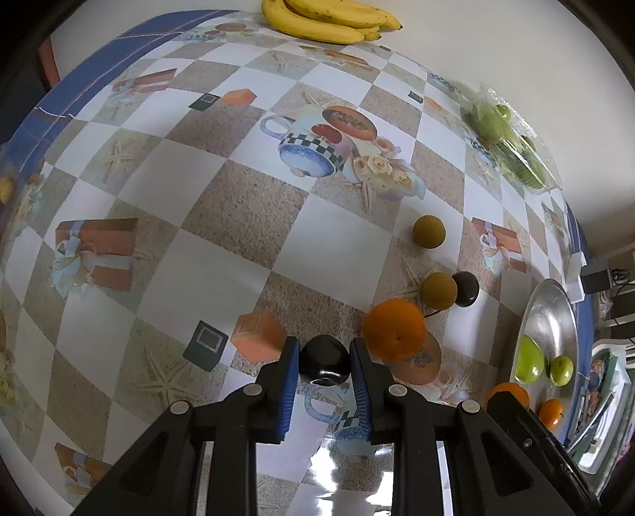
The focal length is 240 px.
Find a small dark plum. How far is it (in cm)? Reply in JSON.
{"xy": [324, 363], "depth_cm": 11.6}
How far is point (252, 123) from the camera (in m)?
0.16
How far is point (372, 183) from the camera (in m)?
0.18
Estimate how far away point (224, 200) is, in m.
0.15
